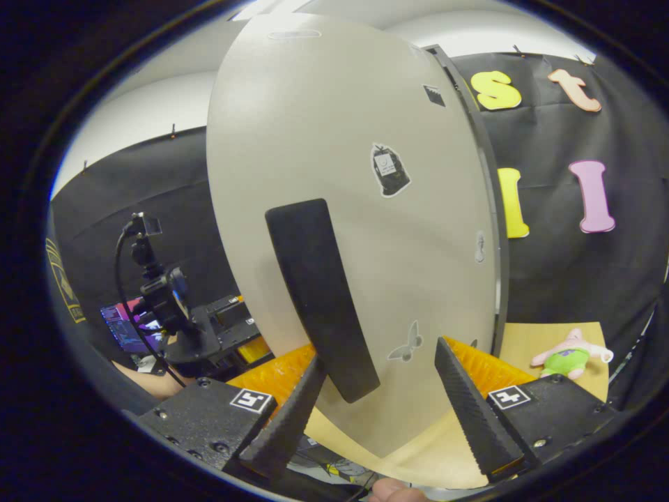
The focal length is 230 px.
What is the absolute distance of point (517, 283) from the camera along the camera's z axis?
0.563 metres

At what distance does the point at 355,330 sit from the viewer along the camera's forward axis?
128 millimetres

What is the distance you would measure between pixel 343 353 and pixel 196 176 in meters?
1.336

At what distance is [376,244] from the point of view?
158mm

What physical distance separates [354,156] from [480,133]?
0.776ft

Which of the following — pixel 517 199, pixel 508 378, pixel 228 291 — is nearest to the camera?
pixel 508 378

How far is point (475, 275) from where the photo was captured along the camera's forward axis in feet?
0.795

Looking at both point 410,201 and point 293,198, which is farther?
point 410,201

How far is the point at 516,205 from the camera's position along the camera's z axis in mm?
515

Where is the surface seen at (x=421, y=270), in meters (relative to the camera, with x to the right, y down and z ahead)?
(0.076, 0.019, 0.185)

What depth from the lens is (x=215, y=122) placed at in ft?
0.309

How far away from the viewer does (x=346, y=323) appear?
0.404 ft

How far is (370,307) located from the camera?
0.157 m

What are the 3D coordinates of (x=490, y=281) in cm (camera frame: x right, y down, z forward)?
(22.8, 5.1, 27.2)

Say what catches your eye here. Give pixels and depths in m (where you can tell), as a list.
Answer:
- plush toy [573, 352]
- long black handle [322, 300]: 0.113 m

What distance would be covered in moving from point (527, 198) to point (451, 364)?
69.1 centimetres

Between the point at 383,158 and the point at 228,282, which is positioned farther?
the point at 228,282

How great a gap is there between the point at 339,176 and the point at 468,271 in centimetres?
19.9
